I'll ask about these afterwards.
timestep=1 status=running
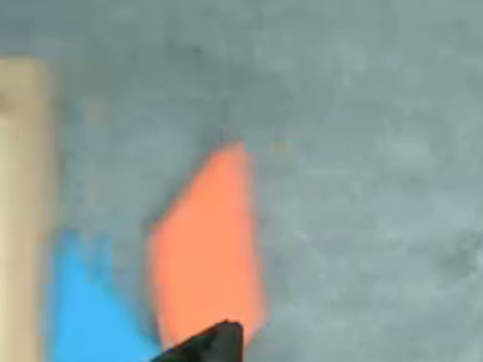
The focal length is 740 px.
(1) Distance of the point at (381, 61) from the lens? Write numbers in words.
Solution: Two hundred five millimetres.
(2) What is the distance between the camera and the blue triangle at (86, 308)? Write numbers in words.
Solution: Two hundred two millimetres.
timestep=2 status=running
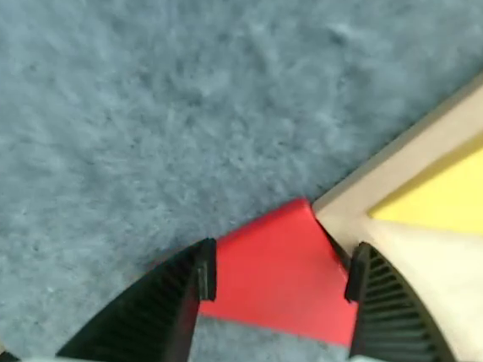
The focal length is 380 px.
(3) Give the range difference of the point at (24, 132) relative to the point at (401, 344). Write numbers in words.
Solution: Thirty-eight millimetres.
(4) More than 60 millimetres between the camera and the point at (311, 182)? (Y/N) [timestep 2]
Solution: Y.
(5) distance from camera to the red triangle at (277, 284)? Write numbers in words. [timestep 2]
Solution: One hundred thirty millimetres.
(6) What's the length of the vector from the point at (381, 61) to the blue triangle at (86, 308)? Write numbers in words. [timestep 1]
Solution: One hundred five millimetres.
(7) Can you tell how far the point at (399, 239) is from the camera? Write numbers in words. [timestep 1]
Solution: Two hundred five millimetres.
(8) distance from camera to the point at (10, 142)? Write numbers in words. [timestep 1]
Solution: Two hundred nine millimetres.
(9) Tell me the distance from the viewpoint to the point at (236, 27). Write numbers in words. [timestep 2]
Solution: One hundred nine millimetres.
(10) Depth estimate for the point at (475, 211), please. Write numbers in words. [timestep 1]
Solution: Two hundred four millimetres.
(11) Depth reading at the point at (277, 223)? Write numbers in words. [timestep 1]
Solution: Two hundred seven millimetres.
